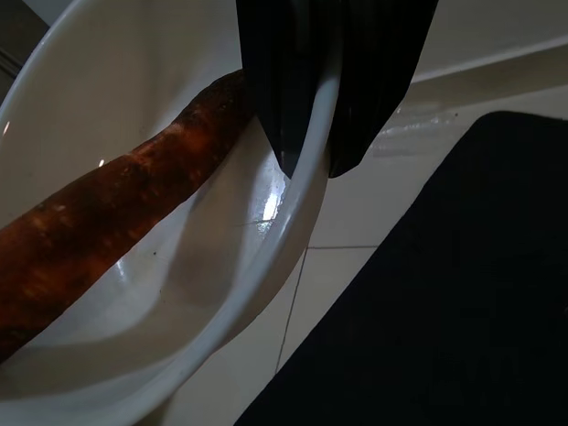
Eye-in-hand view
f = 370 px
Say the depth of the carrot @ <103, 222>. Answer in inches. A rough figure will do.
That's 4in.
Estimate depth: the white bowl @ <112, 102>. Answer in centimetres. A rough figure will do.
Approximately 16cm.
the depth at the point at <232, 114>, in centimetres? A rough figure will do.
About 12cm.
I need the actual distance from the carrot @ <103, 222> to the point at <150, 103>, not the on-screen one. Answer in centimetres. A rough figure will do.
7cm
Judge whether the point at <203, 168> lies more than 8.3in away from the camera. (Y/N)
N
